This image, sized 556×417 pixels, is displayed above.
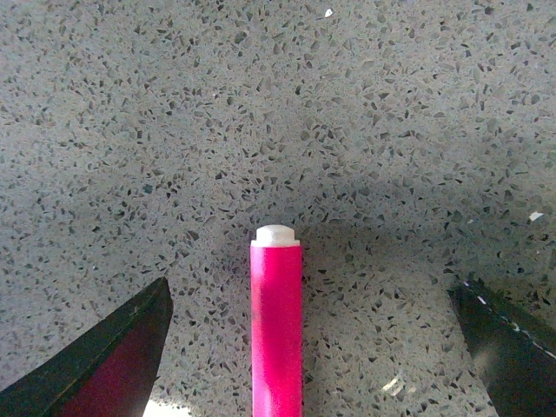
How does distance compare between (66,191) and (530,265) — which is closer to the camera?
(530,265)

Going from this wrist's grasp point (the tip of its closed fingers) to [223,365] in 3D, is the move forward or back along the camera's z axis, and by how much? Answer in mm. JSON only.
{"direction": "forward", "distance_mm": 19}

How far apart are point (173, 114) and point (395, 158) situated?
79mm

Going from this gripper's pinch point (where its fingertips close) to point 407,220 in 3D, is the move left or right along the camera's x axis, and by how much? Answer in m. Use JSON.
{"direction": "right", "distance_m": 0.032}

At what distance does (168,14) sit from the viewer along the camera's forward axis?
126mm

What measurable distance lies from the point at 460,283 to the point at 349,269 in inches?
1.30

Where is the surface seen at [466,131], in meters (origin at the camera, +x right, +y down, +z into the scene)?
(0.057, -0.025, 0.105)

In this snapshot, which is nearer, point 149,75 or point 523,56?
point 523,56

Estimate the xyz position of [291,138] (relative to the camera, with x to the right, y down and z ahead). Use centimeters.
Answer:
(0.4, -2.5, 11.6)

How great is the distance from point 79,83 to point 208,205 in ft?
0.238

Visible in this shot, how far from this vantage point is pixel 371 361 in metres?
0.108

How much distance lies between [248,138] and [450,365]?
0.096 meters

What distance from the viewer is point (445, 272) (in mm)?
105

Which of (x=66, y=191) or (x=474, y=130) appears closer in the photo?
(x=474, y=130)

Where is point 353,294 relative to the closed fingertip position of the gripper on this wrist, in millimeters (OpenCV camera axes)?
(16, 4, 10)

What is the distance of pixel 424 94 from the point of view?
108 millimetres

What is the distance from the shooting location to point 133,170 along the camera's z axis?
12.8 cm

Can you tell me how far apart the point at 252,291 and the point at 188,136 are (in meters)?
0.059

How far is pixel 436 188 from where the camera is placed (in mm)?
106

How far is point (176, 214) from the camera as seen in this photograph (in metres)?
0.124

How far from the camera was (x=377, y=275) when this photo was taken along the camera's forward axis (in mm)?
109

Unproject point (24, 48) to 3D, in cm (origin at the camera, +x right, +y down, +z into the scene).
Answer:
(-10.4, -6.7, 14.0)

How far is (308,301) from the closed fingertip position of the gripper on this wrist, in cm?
1.4

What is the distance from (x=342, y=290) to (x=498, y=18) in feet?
0.315

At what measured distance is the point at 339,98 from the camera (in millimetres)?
113
